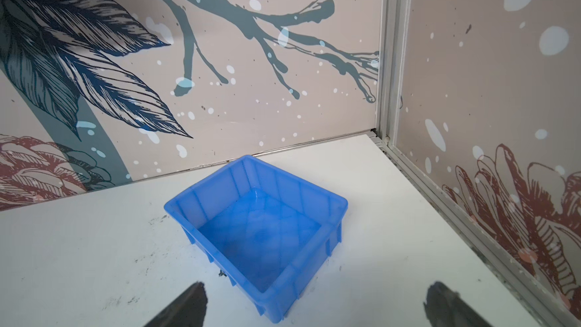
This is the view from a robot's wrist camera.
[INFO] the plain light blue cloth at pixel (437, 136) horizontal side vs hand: Not in frame
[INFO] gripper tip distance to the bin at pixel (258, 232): 23 cm
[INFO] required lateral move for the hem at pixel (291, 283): Can't see any hem
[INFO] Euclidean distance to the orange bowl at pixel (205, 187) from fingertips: Not visible
